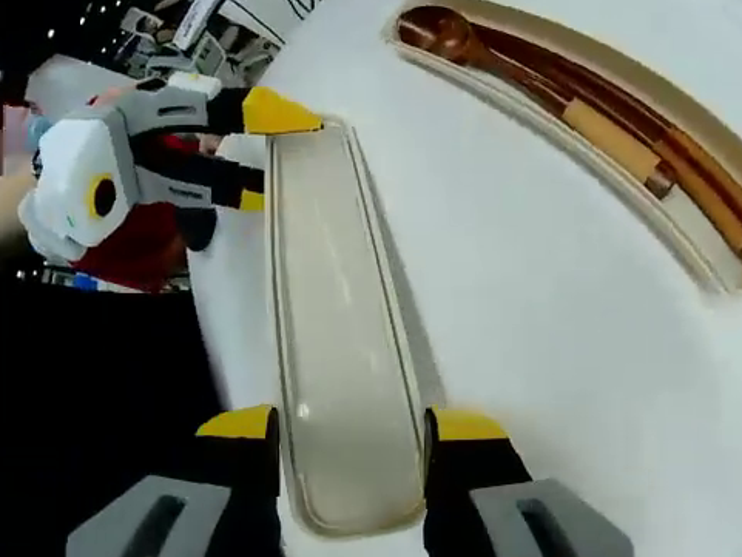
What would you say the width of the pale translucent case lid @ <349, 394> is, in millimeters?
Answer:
53 millimeters.
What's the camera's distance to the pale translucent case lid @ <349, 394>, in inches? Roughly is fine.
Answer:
5 inches.
